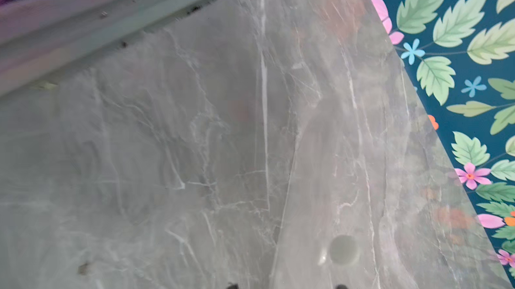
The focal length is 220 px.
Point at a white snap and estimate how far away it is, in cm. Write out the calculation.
Position in the image: (341, 250)
Endpoints: (341, 235), (344, 265)
Size in the image = √((344 − 341)² + (265 − 235)²) = 30 px
Physical size ≈ 3.0 cm
Depth = focal length × physical size / size in the image = 220 × 3.0 / 30 = 22.0 cm
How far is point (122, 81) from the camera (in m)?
0.144
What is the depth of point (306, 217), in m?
0.211
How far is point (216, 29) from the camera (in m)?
0.183
